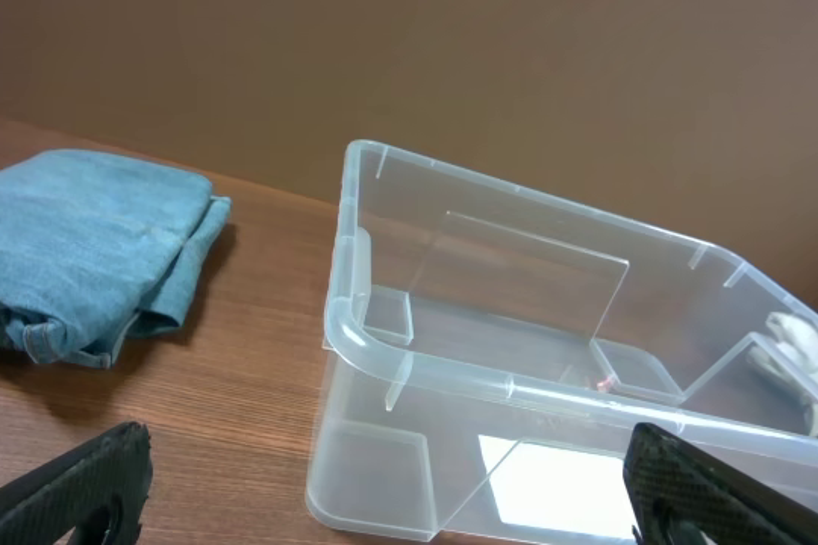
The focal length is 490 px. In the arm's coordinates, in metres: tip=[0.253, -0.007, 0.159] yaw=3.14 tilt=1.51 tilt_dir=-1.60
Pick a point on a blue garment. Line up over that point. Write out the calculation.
Blue garment: at (55, 250)
Going straight down, the gripper lands: below the picture
Offset right in the picture ≈ -0.182 m
Offset up in the picture ≈ 0.208 m
Picture right, in the arm's axes = (cos(yaw), sin(yaw)) = (cos(3.14), sin(3.14)) = (-1.000, 0.002)
Picture up, in the arm's axes = (-sin(yaw), cos(yaw)) = (-0.002, -1.000)
Move = offset right × picture right + offset up × picture up = -0.182 × (-1.000, 0.002) + 0.208 × (-0.002, -1.000) = (0.182, -0.208) m
New position = tip + move = (0.253, -0.007) + (0.182, -0.208) = (0.435, -0.215) m
Distance to move = √(0.182² + (-0.208)²) = 0.276 m
Lined up to begin with (within 0.02 m)? 0.276 ≥ 0.02, so no
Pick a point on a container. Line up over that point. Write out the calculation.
Container: at (540, 324)
Going straight down, the gripper lands: below the picture
Offset right in the picture ≈ 0.209 m
Offset up in the picture ≈ 0.340 m
Picture right, in the arm's axes = (cos(yaw), sin(yaw)) = (cos(3.14), sin(3.14)) = (-1.000, 0.002)
Picture up, in the arm's axes = (-sin(yaw), cos(yaw)) = (-0.002, -1.000)
Move = offset right × picture right + offset up × picture up = 0.209 × (-1.000, 0.002) + 0.340 × (-0.002, -1.000) = (-0.210, -0.340) m
New position = tip + move = (0.253, -0.007) + (-0.210, -0.340) = (0.043, -0.347) m
Distance to move = √((-0.210)² + (-0.340)²) = 0.400 m
Lined up to begin with (within 0.02 m)? 0.400 ≥ 0.02, so no
